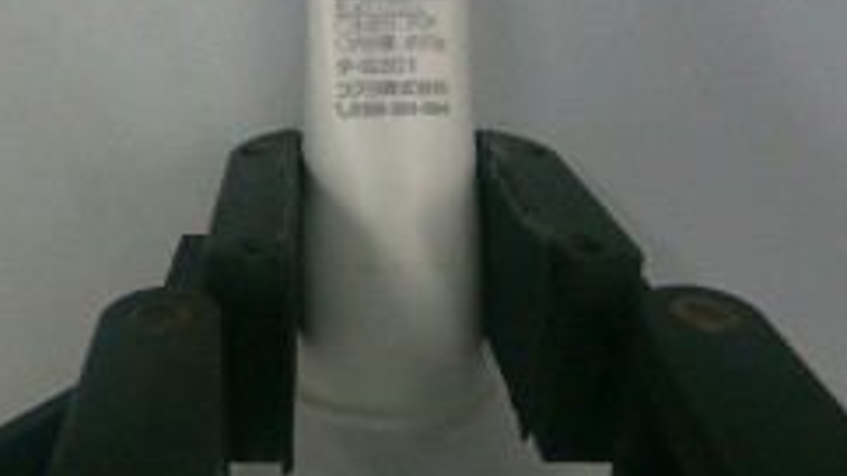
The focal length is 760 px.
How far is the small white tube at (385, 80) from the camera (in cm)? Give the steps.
True span ≈ 1.8 cm
Edge pixels: (309, 80), (467, 80)
Span in the image = 467 - 309 = 158 px
Distance = focal length · true span / span in the image = 760 · 1.8 / 158 = 8.7 cm
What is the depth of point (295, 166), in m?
0.09
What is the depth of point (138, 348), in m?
0.06
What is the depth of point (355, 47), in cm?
8.7
